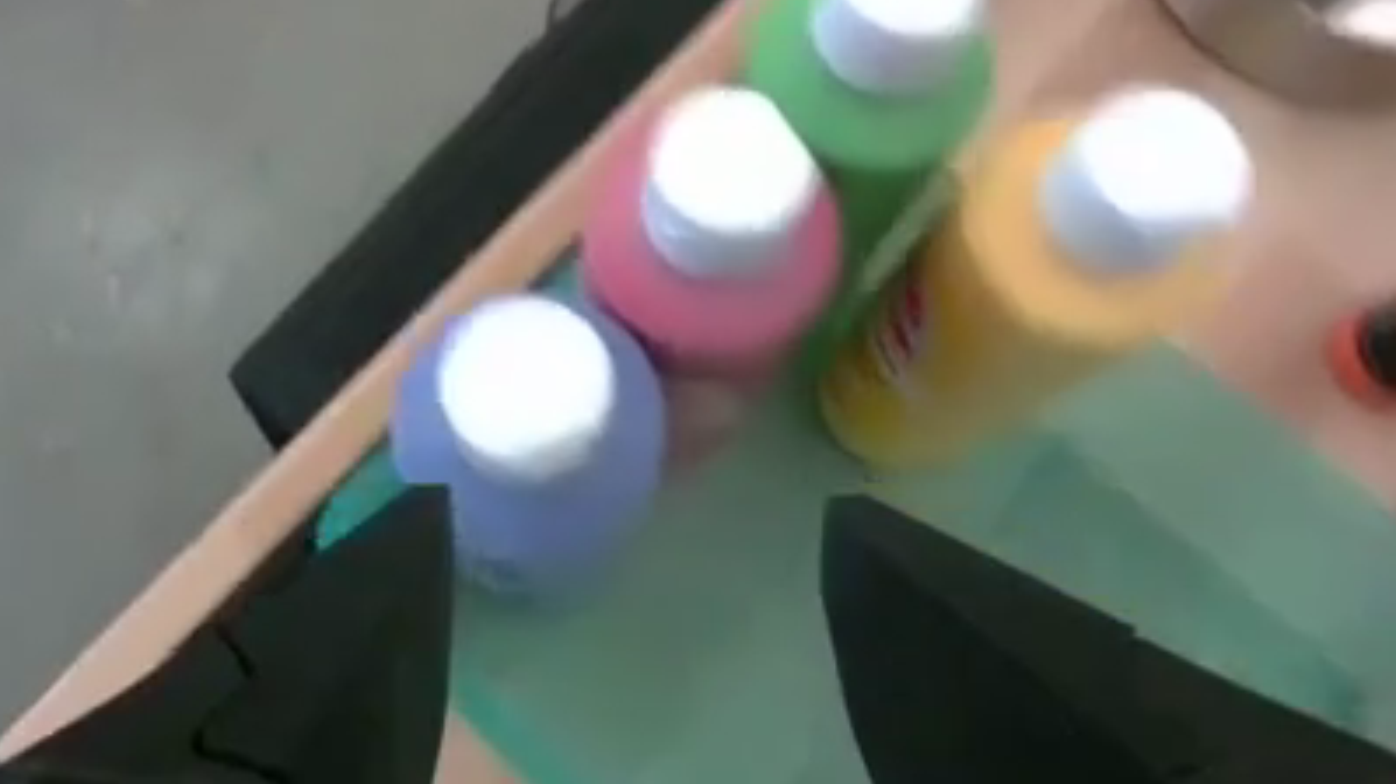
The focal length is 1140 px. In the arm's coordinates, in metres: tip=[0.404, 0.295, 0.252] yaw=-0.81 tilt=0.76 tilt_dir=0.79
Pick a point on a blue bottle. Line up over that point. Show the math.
Blue bottle: at (526, 432)
Going straight down, the gripper lands at: (596, 728)
Offset right in the picture ≈ -0.013 m
Offset up in the picture ≈ 0.031 m
Picture right, in the arm's axes = (cos(yaw), sin(yaw)) = (cos(-0.81), sin(-0.81)) = (0.689, -0.724)
Picture up, in the arm's axes = (-sin(yaw), cos(yaw)) = (0.724, 0.689)
Move = offset right × picture right + offset up × picture up = -0.013 × (0.689, -0.724) + 0.031 × (0.724, 0.689) = (0.013, 0.031) m
Target = tip + move = (0.404, 0.295) + (0.013, 0.031) = (0.417, 0.326) m
Distance to move = √(0.013² + 0.031²) = 0.034 m
Lined up to begin with (within 0.02 m)? 0.034 ≥ 0.02, so no
